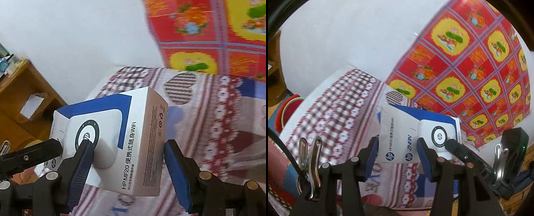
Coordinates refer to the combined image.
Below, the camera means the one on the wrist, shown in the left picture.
farther from camera (the white-and-blue box at (123, 135) vs the red patterned sheet at (251, 7)): The red patterned sheet.
farther from camera (the spot at (252, 66) vs the spot at (263, 128)): The spot at (252, 66).
farther from camera (the spot at (14, 101) vs the spot at (186, 141)): The spot at (14, 101).
farther from camera (the spot at (220, 46) vs the spot at (121, 59)): The spot at (121, 59).
